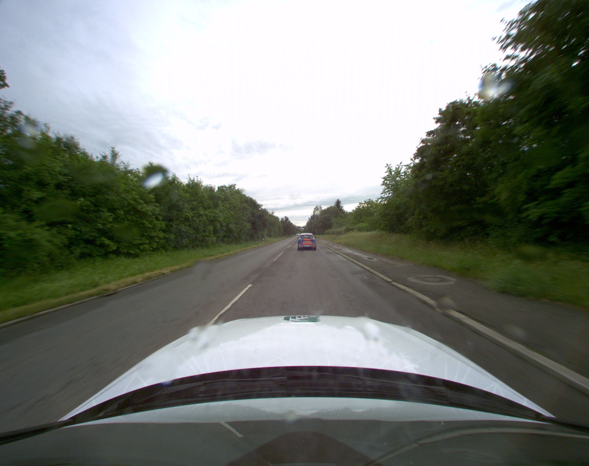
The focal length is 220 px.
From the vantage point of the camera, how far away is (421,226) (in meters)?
14.8

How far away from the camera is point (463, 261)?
268 inches

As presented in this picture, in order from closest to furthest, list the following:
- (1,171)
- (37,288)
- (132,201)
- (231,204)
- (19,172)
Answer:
(37,288) < (1,171) < (19,172) < (132,201) < (231,204)

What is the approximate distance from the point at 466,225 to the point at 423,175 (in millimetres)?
3873

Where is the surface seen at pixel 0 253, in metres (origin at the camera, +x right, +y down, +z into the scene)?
(-10.19, 0.72, 7.54)

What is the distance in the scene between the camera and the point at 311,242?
761 inches

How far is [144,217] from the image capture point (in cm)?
1540

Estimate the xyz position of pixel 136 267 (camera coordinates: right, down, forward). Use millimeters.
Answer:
(-8225, 1787, 11210)

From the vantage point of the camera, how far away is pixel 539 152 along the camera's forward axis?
6.40m

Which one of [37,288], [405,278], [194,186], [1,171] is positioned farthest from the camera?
[194,186]

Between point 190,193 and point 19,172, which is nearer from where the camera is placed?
point 19,172

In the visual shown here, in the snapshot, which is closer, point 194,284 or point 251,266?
point 194,284

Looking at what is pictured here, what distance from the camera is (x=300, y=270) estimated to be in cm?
931

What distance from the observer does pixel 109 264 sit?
12.2 metres

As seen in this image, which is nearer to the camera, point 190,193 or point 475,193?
point 475,193

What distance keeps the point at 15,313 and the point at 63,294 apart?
2608 mm

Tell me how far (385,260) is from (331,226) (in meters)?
55.7

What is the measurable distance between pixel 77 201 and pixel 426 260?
1678 centimetres

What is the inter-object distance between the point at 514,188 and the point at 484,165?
287 cm

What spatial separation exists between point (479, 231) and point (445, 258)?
4.66m

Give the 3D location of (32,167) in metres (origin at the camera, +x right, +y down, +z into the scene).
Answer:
(-11.48, -2.71, 9.49)

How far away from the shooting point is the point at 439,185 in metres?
12.0

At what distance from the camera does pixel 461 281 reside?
242 inches
